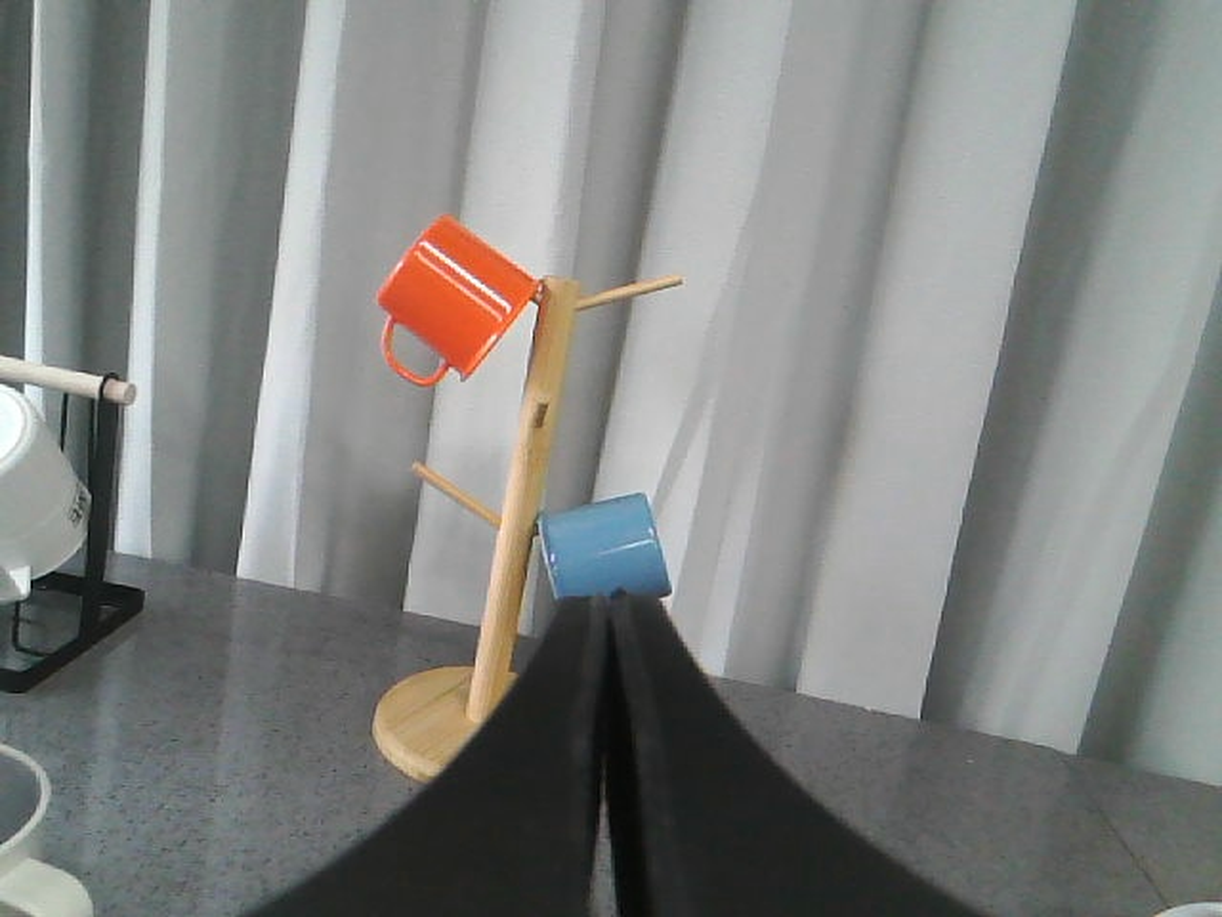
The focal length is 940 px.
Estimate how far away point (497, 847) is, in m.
0.063
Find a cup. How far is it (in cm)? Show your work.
Position in the image: (455, 291)
Endpoints: (395, 269), (492, 346)
Size in the image = √((492 - 395)² + (346 - 269)²) = 124 px
True size ≈ 6.7 cm
Depth = focal length · true size / size in the image = 940 · 6.7 / 124 = 50.8 cm
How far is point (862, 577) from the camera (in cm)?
70.5
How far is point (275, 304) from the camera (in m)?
0.687
